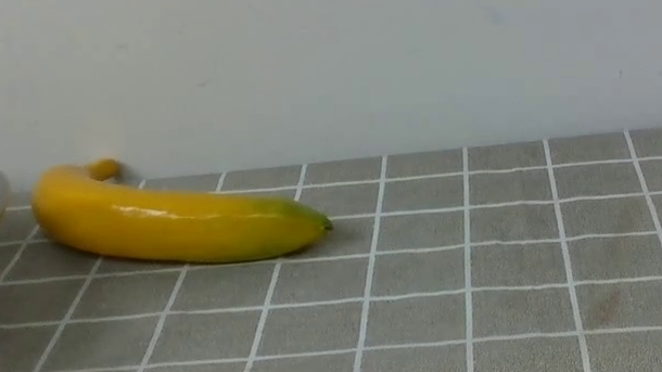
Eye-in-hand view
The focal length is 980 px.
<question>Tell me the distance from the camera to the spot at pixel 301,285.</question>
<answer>0.480 m</answer>
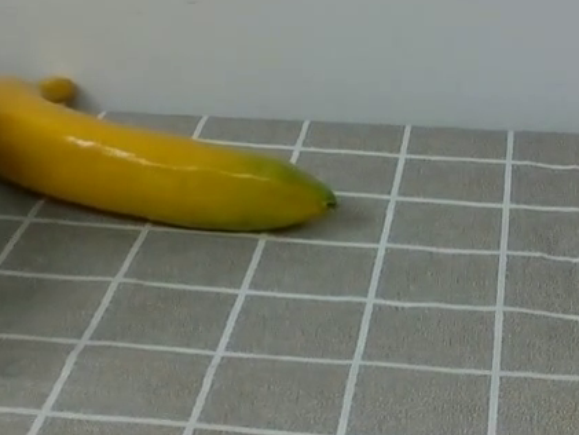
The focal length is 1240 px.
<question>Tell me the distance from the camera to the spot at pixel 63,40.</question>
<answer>0.602 m</answer>
